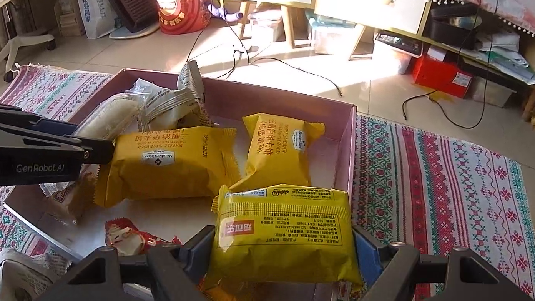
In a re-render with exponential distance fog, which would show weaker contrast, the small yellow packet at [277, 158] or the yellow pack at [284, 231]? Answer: the small yellow packet
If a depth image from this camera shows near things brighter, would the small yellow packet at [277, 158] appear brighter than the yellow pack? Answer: no
